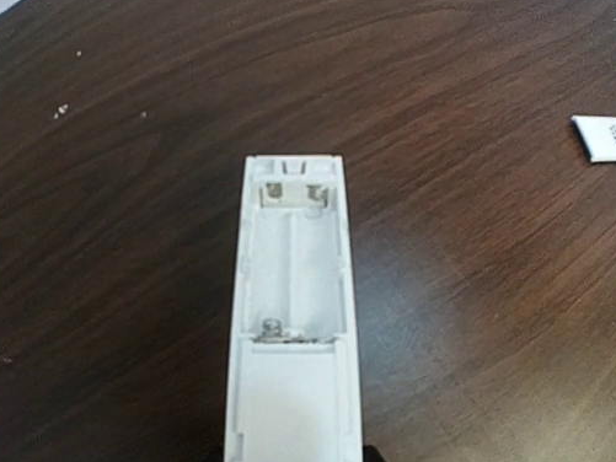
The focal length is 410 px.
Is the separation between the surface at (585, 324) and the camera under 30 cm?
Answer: yes
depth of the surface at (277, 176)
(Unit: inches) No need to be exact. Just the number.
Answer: 5
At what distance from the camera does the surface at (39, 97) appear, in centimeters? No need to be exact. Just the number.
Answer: 21
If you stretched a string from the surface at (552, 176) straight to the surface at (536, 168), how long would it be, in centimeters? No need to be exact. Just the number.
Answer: 1
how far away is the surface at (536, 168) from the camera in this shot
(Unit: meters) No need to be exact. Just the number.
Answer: 0.19
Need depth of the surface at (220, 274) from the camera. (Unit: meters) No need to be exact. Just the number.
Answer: 0.17
